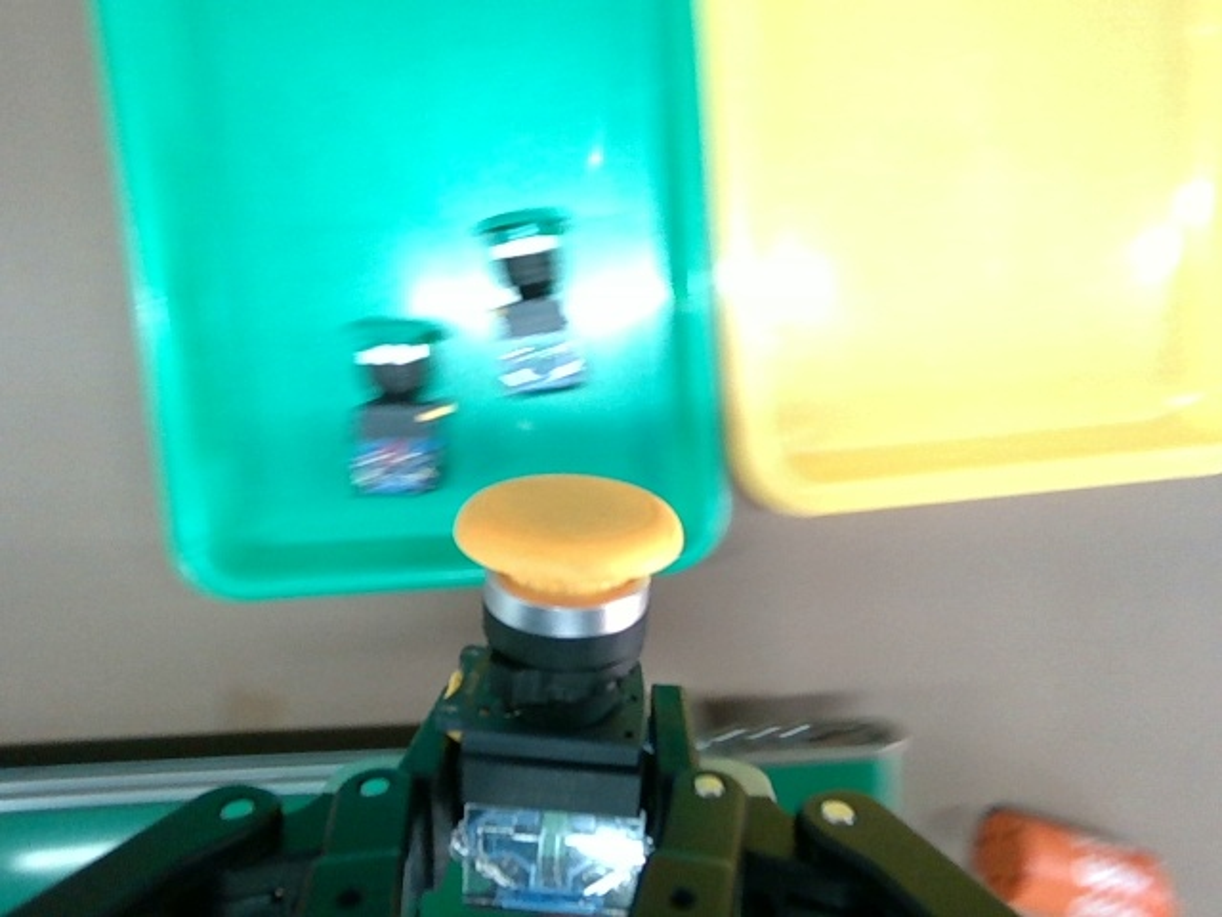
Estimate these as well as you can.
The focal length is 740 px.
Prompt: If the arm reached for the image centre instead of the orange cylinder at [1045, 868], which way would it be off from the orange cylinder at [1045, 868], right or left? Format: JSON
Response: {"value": "left"}

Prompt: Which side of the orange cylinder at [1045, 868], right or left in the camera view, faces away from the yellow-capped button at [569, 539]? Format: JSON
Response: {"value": "right"}

